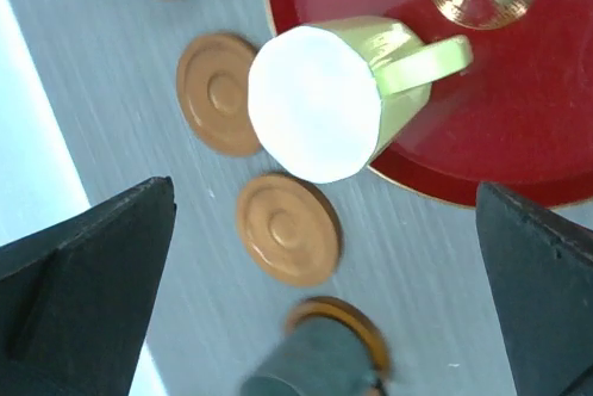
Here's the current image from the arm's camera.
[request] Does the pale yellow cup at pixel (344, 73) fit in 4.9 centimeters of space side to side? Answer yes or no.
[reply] no
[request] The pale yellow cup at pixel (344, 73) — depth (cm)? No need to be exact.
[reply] 25 centimeters
